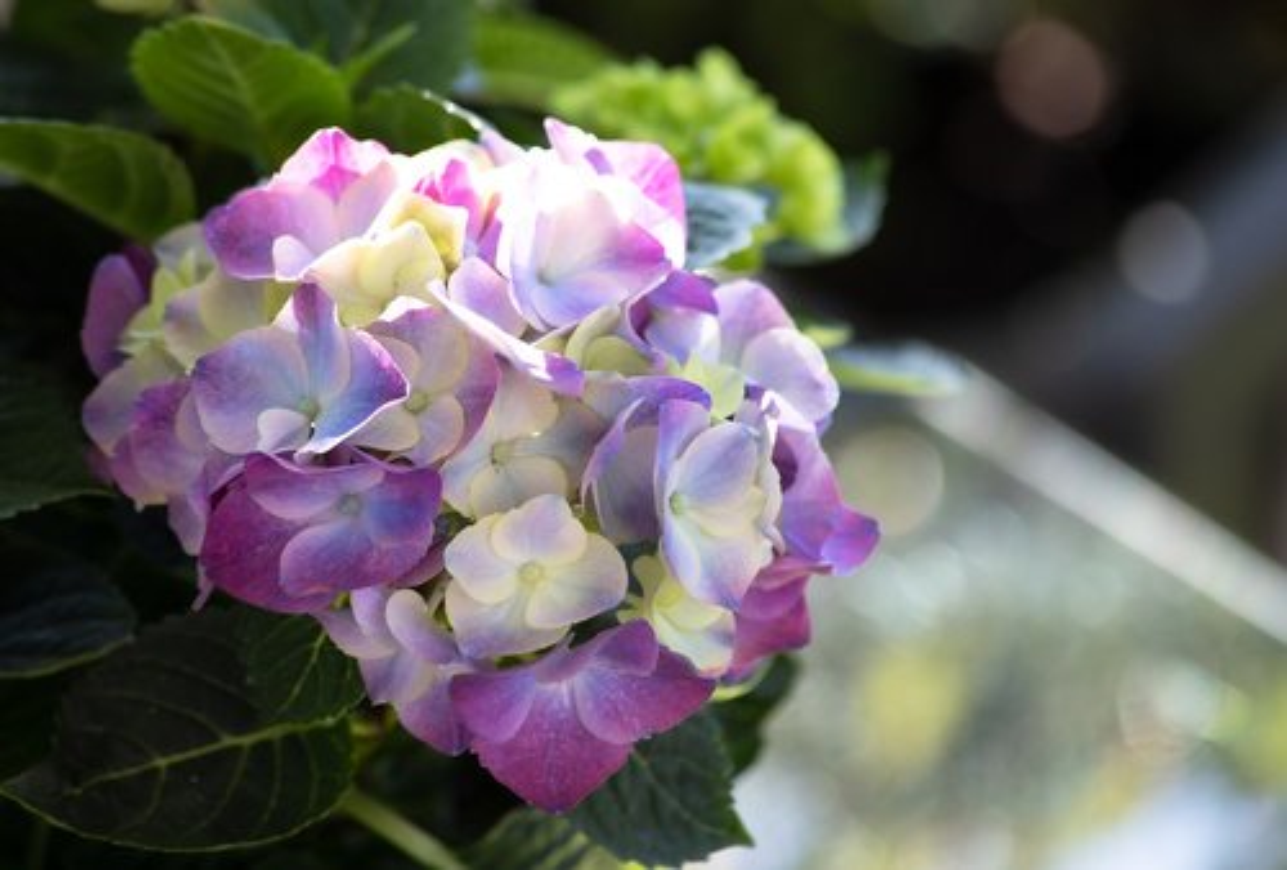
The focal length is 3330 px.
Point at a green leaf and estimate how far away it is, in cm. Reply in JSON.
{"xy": [238, 86], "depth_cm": 68.0}
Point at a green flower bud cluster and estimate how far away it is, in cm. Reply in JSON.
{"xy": [719, 137], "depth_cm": 74.7}
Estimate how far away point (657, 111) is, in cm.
75.6
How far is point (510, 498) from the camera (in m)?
0.580
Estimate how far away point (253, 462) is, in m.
0.573
